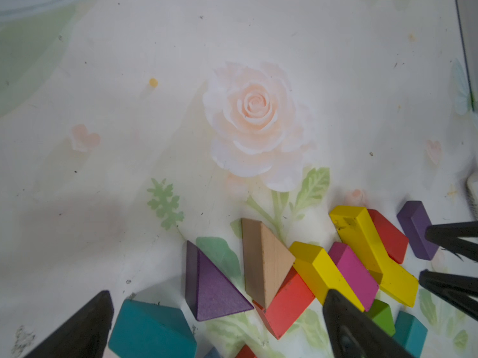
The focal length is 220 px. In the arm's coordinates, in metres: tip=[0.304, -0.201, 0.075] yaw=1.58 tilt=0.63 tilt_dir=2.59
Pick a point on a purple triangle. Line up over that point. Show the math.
Purple triangle: at (212, 292)
Spot straight below the gripper: (197, 272)
Gap right in the picture: about 0.010 m
Gap up in the picture: about -0.013 m
Picture right, in the arm's axes = (cos(yaw), sin(yaw)) = (cos(1.58), sin(1.58)) = (-0.009, 1.000)
Picture up, in the arm's axes = (-sin(yaw), cos(yaw)) = (-1.000, -0.009)
Move = gap right * picture right + gap up * picture up = 0.010 * (-0.009, 1.000) + (-0.013) * (-1.000, -0.009) = (0.013, 0.010) m
Target = tip + move = (0.304, -0.201) + (0.013, 0.010) = (0.317, -0.191) m
Distance to move = sqrt(0.013^2 + 0.010^2) = 0.016 m
Lined up before moving (within 0.02 m)? 0.016 < 0.02, so yes
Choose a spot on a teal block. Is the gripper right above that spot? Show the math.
Teal block: at (152, 335)
Spot straight below the gripper: (197, 272)
Gap right in the picture: about -0.026 m
Gap up in the picture: about -0.033 m
Picture right, in the arm's axes = (cos(yaw), sin(yaw)) = (cos(1.58), sin(1.58)) = (-0.009, 1.000)
Picture up, in the arm's axes = (-sin(yaw), cos(yaw)) = (-1.000, -0.009)
Move = gap right * picture right + gap up * picture up = -0.026 * (-0.009, 1.000) + (-0.033) * (-1.000, -0.009) = (0.033, -0.026) m
Target = tip + move = (0.304, -0.201) + (0.033, -0.026) = (0.337, -0.227) m
Distance to move = sqrt(0.033^2 + (-0.026)^2) = 0.042 m
Lined up (within 0.02 m)? 0.042 >= 0.02, so no
